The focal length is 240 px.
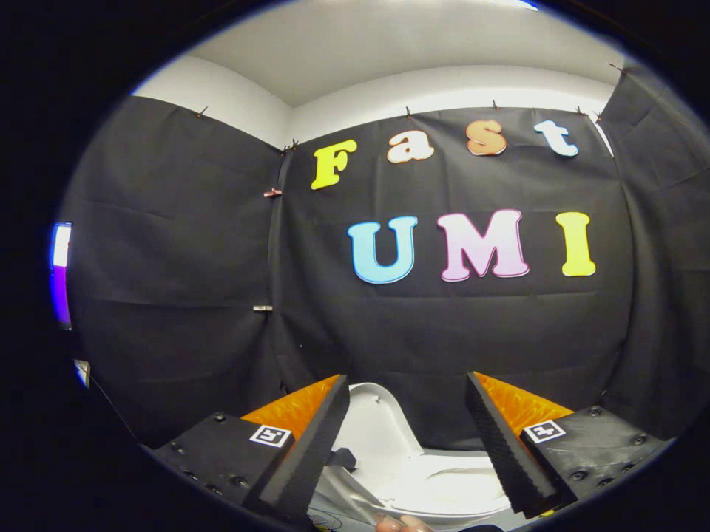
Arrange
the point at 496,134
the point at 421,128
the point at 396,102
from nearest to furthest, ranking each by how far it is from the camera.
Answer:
the point at 496,134
the point at 421,128
the point at 396,102

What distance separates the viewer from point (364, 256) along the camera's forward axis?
3.421 ft

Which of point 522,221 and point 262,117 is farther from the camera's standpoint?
point 262,117

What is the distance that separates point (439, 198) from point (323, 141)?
94.4 cm

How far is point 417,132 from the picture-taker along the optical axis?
110.1 cm

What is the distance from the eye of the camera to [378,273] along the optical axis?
998mm

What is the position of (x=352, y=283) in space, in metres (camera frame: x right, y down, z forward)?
(-0.013, 0.085, 1.042)

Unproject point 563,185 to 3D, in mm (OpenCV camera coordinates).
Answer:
(894, -440, 724)

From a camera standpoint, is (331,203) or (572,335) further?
(331,203)

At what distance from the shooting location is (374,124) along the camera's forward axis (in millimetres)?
1249

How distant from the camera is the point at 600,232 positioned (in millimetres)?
613

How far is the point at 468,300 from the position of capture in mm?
818

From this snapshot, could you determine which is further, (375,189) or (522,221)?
(375,189)

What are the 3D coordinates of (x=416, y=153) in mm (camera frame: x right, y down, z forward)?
(278, -657, 1072)

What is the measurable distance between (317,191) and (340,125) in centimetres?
70.6

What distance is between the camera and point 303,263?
1.17 metres

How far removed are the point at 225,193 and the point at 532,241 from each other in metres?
1.48

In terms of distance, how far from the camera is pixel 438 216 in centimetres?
94.9

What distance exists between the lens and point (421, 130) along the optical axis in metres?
1.09

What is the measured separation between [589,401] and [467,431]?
0.60 m

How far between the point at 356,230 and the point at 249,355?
0.86m

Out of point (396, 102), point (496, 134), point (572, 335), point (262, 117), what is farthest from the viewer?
point (262, 117)

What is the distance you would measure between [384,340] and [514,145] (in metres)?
1.23
